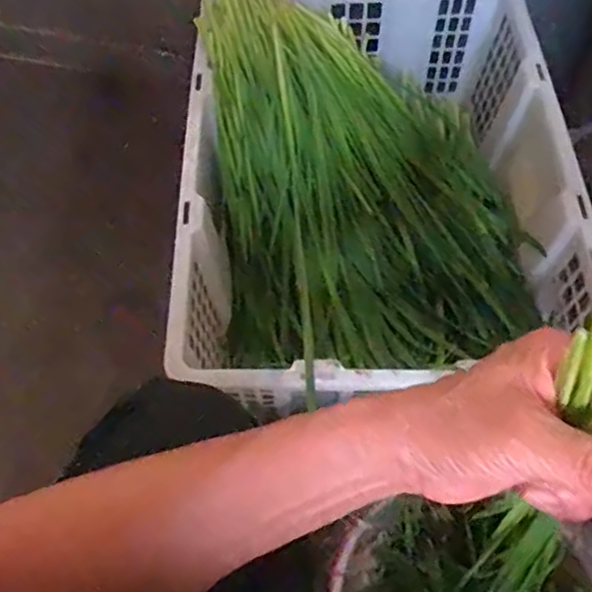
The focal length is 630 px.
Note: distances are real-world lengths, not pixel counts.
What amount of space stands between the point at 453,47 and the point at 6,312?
30.10 inches

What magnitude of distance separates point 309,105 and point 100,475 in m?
0.40

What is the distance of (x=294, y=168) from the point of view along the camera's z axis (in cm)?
57.6

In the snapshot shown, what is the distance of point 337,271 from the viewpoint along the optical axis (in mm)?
579

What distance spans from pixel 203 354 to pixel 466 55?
0.48 metres

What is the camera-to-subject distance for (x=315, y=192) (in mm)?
579

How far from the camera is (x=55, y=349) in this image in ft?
3.24

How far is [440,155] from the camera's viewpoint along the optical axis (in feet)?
2.13

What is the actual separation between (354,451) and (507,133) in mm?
455

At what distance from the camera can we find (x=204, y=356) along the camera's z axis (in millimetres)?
522

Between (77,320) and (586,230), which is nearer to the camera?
(586,230)

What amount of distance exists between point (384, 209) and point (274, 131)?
0.13 metres

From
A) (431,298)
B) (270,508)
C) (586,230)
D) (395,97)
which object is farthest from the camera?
(395,97)

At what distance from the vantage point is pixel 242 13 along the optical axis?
1.972 feet

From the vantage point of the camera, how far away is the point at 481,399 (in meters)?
0.27

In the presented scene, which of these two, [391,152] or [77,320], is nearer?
[391,152]

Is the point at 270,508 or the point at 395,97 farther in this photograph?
the point at 395,97

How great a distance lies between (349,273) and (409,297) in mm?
61

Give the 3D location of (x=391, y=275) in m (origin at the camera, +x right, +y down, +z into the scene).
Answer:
(0.089, -0.020, 0.595)

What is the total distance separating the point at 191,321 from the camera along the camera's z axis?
49.7 centimetres

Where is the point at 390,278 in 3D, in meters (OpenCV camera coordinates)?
(0.088, -0.017, 0.594)

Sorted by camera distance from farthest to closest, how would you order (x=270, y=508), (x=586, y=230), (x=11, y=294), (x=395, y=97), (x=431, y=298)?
1. (x=11, y=294)
2. (x=395, y=97)
3. (x=431, y=298)
4. (x=586, y=230)
5. (x=270, y=508)

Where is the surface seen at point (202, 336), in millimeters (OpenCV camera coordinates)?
(-79, 34, 531)
